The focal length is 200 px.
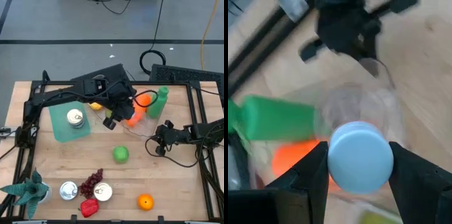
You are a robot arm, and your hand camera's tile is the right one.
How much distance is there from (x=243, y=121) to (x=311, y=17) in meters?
0.277

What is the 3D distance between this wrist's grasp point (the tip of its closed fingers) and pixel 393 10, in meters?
0.211

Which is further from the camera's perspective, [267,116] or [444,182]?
[267,116]

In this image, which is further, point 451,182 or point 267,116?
point 267,116

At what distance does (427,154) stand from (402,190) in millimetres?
269

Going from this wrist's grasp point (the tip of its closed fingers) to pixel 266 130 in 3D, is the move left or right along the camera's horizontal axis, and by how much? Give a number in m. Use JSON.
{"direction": "left", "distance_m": 0.125}

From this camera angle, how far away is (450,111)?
12.53 inches

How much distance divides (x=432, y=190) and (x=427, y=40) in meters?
0.341

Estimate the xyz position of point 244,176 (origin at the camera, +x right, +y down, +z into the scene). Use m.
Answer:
(-0.214, 0.146, 0.448)

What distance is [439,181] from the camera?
0.210ft

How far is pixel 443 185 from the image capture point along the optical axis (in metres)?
0.062

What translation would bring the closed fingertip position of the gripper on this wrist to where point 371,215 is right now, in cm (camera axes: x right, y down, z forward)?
(4.0, 14.7, 21.2)

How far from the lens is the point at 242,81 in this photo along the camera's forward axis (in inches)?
19.61

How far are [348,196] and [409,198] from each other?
0.313 m

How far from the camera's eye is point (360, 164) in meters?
0.089

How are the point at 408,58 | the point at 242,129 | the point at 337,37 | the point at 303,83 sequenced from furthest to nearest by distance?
the point at 303,83 > the point at 408,58 > the point at 242,129 > the point at 337,37

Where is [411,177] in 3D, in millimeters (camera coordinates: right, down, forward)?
(27, 25, 76)

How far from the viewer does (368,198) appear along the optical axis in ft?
1.158

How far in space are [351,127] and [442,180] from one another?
0.043 meters

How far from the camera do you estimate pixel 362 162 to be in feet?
0.291

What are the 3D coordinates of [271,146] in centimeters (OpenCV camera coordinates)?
(-15.2, 7.6, 44.8)

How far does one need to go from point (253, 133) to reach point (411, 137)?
0.835 ft

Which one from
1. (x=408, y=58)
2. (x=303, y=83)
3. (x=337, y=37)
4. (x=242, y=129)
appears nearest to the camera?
(x=337, y=37)

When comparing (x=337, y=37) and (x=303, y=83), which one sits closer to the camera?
(x=337, y=37)

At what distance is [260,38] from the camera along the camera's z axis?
479 millimetres

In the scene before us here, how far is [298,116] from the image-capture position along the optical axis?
0.321 metres

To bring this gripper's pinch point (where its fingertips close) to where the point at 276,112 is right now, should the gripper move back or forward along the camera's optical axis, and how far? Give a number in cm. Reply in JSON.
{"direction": "forward", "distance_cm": 19.9}
